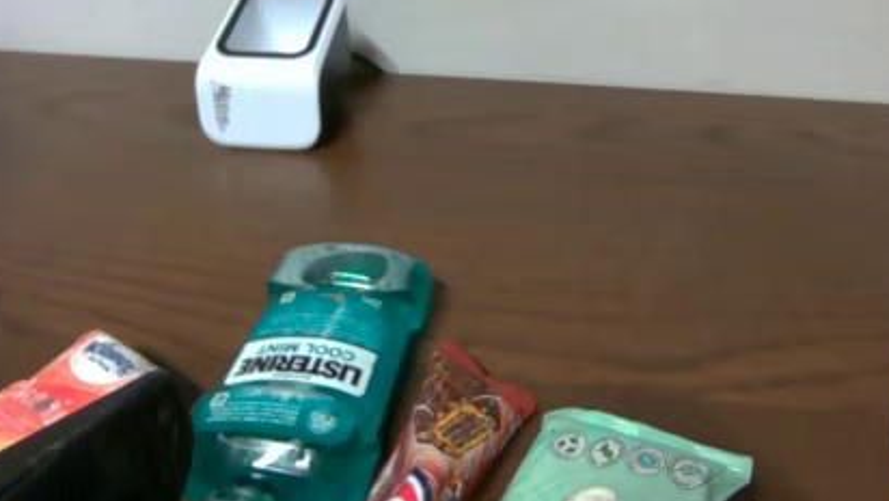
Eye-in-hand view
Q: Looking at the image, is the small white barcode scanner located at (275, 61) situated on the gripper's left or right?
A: left
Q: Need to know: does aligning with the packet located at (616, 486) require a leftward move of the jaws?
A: no
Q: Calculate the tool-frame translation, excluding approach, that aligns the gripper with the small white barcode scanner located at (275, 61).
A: left by 0.177 metres; down by 0.054 metres
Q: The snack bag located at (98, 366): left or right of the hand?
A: left
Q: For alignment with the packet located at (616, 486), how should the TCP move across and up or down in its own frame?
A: right by 0.028 metres; down by 0.119 metres
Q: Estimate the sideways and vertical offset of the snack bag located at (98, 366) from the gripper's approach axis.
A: left by 0.175 metres; down by 0.114 metres
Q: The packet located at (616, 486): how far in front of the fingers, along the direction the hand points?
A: 0.097 metres
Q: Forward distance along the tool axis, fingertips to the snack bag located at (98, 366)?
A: 0.150 metres
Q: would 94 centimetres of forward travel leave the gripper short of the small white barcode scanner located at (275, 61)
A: no
